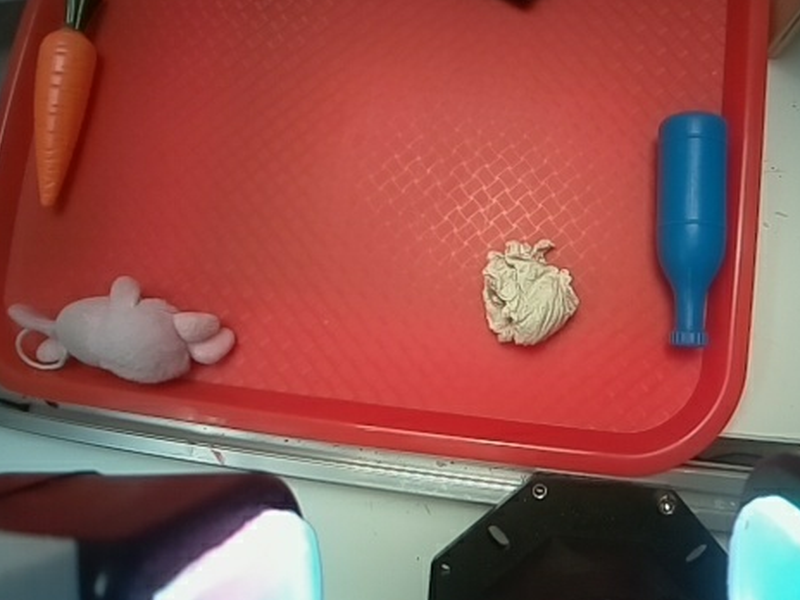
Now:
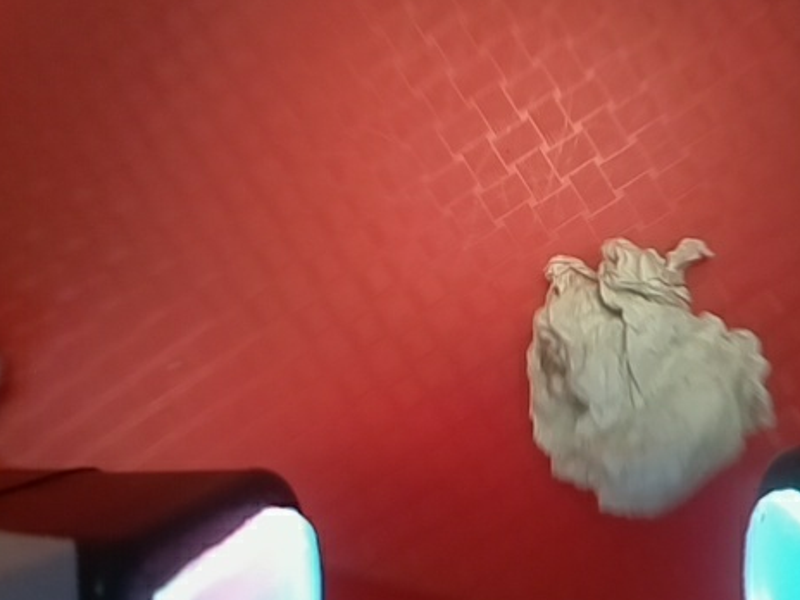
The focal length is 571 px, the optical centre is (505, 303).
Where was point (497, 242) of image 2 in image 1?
[465, 251]
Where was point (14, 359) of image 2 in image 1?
[240, 330]
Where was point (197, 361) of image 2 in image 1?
[336, 318]
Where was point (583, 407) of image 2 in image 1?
[504, 303]
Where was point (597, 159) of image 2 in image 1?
[504, 212]
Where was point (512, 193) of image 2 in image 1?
[470, 230]
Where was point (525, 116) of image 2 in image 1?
[471, 198]
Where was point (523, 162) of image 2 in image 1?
[473, 217]
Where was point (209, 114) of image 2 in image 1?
[334, 210]
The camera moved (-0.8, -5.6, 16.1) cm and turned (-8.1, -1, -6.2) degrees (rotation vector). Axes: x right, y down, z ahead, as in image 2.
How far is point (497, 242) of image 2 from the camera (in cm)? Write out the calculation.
Same point in image 1: (465, 251)
Lens distortion: small
With the camera's turn undone = (465, 251) rotated by (8.1, 1, 6.2) degrees = (485, 165)
Parallax in y = 165 - 242 = -77 px
Pixels from centre = 165 - 303 = -138 px
Depth = (focal length · move down - pixels from centre · move ahead) / parallax = (571 · (-5.6) - (-138) · 16.1) / (-77) = (-3197.6 - (-2221.8)) / (-77) = -975.8 / (-77) = 12.7 cm
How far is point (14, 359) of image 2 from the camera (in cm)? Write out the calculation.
Same point in image 1: (240, 330)
Lens distortion: too large to triangulate
Estimated depth ≈ 13.3 cm
